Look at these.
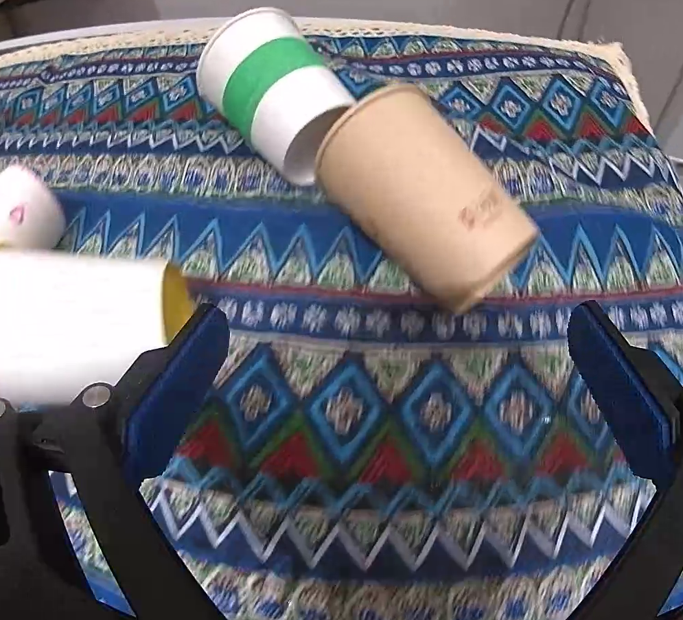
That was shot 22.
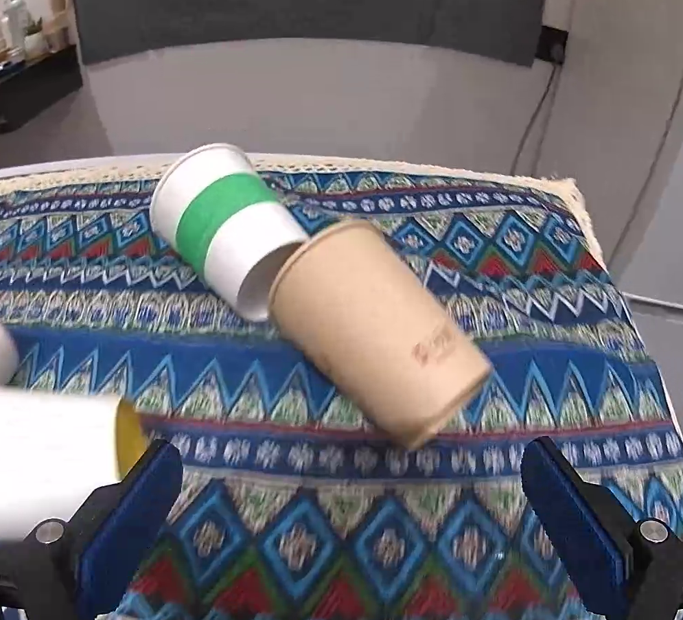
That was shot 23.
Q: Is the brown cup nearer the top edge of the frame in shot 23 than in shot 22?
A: no
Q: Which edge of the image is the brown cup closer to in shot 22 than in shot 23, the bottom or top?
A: top
